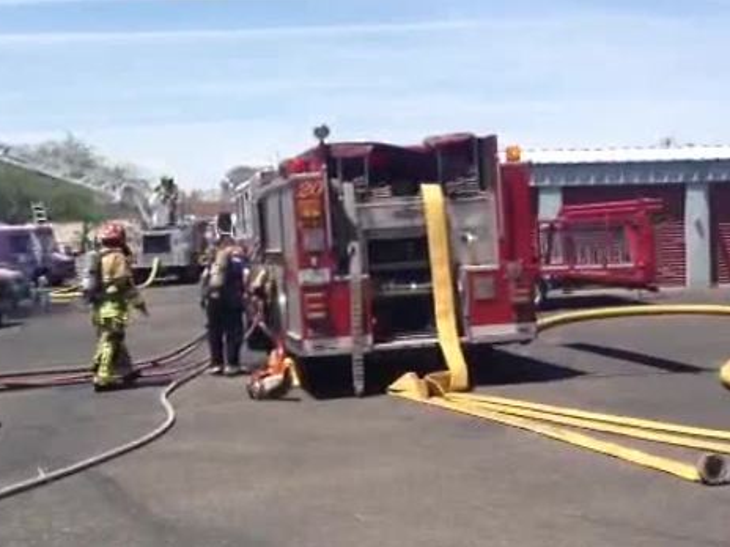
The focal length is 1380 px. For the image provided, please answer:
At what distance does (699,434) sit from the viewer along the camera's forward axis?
32.3ft

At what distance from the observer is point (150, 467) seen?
31.7 ft

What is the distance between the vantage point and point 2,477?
9581 millimetres

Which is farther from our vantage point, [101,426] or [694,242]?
[694,242]

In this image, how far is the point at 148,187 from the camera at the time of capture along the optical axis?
54.1m

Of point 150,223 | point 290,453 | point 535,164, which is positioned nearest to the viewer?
point 290,453

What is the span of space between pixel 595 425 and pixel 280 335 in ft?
16.9

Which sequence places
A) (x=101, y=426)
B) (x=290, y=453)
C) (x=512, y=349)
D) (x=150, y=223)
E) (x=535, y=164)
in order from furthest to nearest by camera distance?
(x=150, y=223)
(x=535, y=164)
(x=512, y=349)
(x=101, y=426)
(x=290, y=453)

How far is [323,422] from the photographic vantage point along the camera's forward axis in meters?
11.6

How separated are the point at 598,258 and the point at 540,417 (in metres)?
14.4

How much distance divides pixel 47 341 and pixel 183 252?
22.5 m

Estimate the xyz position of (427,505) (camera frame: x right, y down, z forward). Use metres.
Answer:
(0.36, 1.33, 7.91)

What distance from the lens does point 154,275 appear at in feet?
148

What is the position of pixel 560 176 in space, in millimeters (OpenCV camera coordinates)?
(4793, -2369, 33851)

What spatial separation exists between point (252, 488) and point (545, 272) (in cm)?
1666

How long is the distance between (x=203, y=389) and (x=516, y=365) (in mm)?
3544

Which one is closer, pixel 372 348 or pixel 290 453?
pixel 290 453

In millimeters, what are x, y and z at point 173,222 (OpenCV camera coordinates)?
(-6760, -1809, 48554)

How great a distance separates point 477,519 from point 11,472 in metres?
3.86

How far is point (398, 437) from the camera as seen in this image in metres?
10.5

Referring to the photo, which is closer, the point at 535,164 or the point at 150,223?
the point at 535,164

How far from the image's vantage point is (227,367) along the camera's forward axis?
15950 millimetres

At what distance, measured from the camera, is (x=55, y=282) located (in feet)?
147
